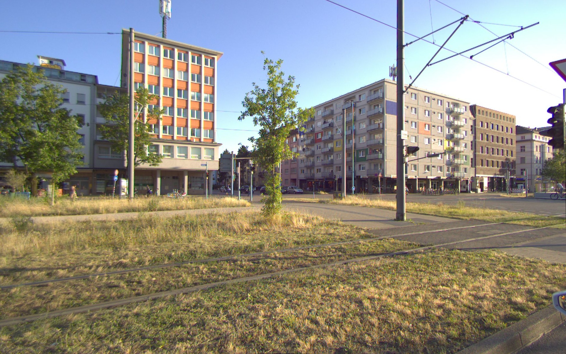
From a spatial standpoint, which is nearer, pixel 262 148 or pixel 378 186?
pixel 262 148

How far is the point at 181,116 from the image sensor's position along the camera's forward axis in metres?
45.2

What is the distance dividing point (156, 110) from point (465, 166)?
67802 millimetres

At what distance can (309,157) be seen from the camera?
76.6 m

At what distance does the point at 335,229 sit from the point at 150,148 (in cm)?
4082

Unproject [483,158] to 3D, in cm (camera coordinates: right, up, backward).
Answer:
(5032, 494, -7373)

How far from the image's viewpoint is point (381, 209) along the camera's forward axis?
589 inches

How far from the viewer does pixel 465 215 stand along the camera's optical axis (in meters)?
13.0

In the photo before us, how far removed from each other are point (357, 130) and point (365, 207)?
4788cm

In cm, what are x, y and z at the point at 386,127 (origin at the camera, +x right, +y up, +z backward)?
(1927, 951, -5537)

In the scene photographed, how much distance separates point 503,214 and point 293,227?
10.7 meters

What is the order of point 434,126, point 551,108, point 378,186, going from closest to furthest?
1. point 551,108
2. point 378,186
3. point 434,126

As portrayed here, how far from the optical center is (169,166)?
45752 millimetres

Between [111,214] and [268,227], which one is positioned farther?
[111,214]

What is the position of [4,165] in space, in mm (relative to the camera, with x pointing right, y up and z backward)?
(-37392, 1776, -38717)

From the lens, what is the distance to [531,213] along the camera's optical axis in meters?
14.3

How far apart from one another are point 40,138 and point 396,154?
17304 mm

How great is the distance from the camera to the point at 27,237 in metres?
8.02

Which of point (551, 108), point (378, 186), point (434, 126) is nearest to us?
point (551, 108)

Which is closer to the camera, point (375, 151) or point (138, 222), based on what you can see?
point (138, 222)

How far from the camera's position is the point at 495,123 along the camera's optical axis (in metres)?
76.6

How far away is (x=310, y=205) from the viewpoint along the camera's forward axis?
16.1m

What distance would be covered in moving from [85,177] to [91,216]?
132ft
